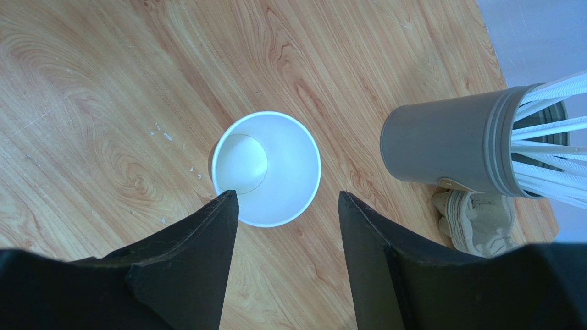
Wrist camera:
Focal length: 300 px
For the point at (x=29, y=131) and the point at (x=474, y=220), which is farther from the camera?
The point at (x=474, y=220) is further.

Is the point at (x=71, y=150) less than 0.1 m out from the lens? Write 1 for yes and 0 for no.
0

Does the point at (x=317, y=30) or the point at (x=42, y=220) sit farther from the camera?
The point at (x=317, y=30), it's more distant.

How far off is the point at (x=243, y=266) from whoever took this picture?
Roughly 0.315 m from the viewpoint.

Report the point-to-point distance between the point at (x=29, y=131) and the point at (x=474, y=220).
~0.537 m

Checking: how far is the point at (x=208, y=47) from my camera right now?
About 0.290 m from the camera.

